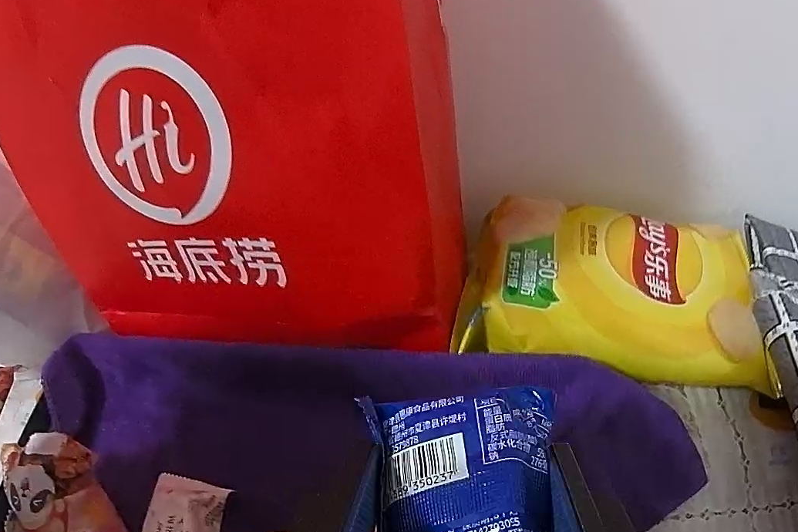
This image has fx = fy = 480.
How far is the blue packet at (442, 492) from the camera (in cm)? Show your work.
Real size: about 3.9 cm
Endpoints: (381, 497), (549, 484)
Size in the image = sqrt((549 - 381)^2 + (497 - 484)^2) = 169 px
Depth = focal length * real size / size in the image = 480 * 3.9 / 169 = 11.1 cm
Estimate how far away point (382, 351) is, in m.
0.224
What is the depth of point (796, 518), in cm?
18.7
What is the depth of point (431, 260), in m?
0.187
